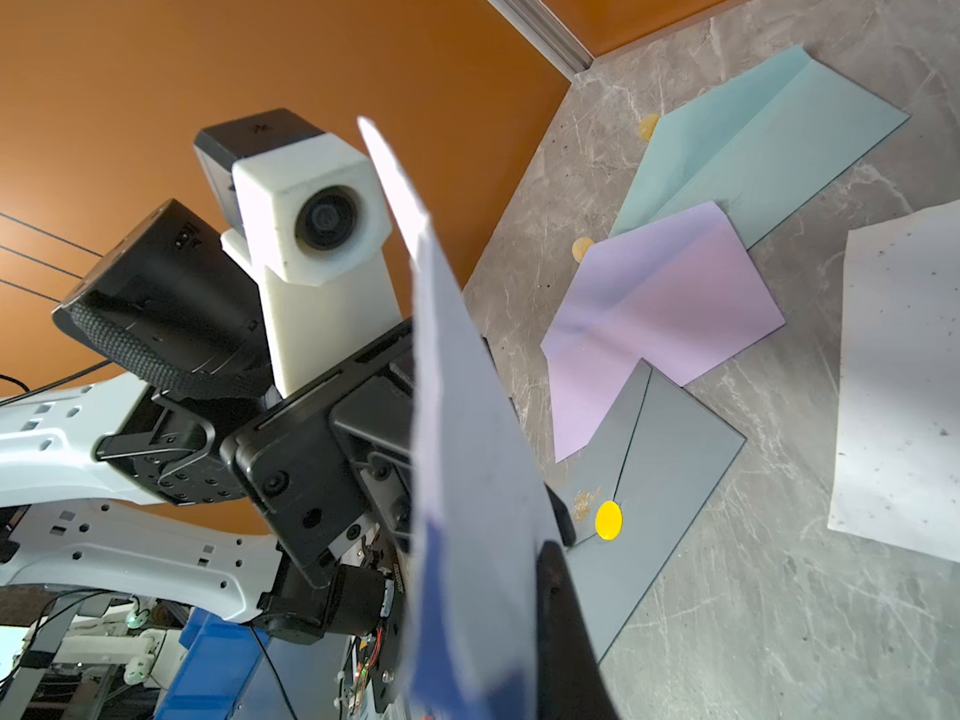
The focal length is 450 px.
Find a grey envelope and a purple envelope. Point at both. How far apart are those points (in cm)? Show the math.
Grey envelope: at (664, 466), depth ≈ 31.7 cm
Purple envelope: at (658, 307), depth ≈ 38.7 cm
Offset across the image ≈ 10.6 cm
Depth offset = 38.7 - 31.7 = 7.0 cm
Straight-line distance = √(offset across the image² + depth offset²) = √(10.6² + 7.0²) = 12.7 cm
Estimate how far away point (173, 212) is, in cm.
19.0
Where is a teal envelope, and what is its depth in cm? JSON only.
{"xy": [763, 134], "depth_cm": 37.7}
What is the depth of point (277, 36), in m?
0.632
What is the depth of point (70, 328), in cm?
18.5
